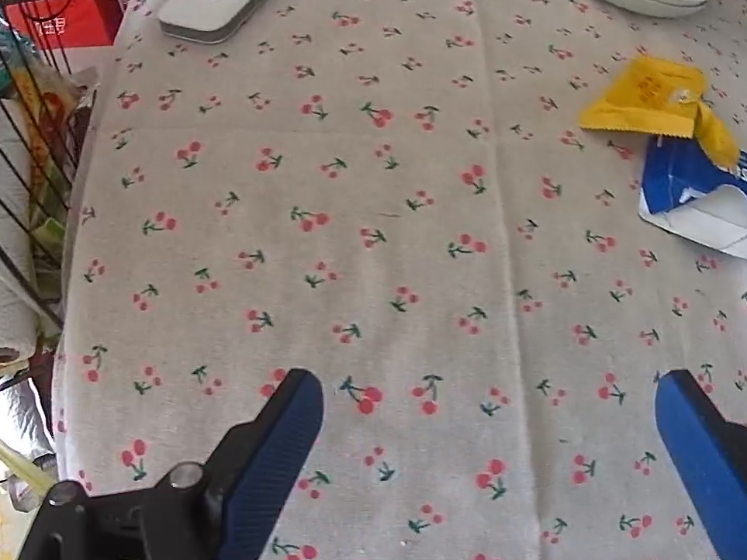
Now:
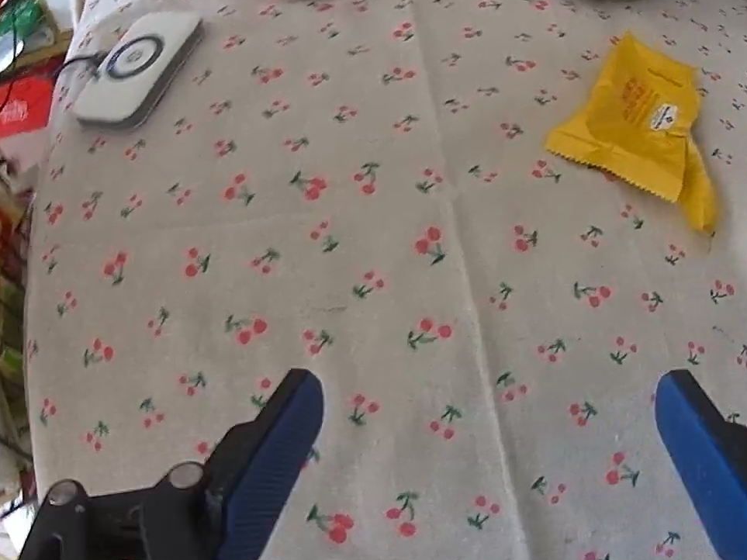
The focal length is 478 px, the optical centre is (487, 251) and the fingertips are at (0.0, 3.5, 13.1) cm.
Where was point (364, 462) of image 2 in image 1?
[400, 343]
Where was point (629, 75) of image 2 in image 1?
[650, 78]
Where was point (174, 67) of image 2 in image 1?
out of view
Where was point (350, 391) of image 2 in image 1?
[395, 283]
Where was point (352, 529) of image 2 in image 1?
[380, 402]
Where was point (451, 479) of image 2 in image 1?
[471, 369]
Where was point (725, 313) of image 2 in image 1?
[707, 282]
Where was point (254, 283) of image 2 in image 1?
[321, 184]
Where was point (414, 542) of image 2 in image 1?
[433, 420]
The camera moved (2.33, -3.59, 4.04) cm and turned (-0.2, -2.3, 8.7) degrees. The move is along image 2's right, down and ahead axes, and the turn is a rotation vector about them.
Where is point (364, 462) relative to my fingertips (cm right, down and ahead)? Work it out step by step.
In image 1: (400, 343)
Lens distortion: too large to triangulate
Depth ≈ 16.5 cm
Right of the camera ≈ -4.7 cm
Down from the camera ≈ 8.1 cm
Offset = (right, down, depth) - fingertips = (-4.7, 8.1, 16.5) - (0.0, 3.5, 13.1) = (-4.7, 4.6, 3.4) cm
Would closing now pinch that exact spot? no
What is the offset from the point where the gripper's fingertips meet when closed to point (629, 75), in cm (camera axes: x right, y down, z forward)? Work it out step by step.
In image 1: (650, 78)
Lens distortion: too large to triangulate
Depth ≈ 27.4 cm
Right of the camera ≈ 8.8 cm
Down from the camera ≈ -10.9 cm
Offset = (right, down, depth) - fingertips = (8.8, -10.9, 27.4) - (0.0, 3.5, 13.1) = (8.8, -14.4, 14.3) cm
Would closing now pinch that exact spot? no
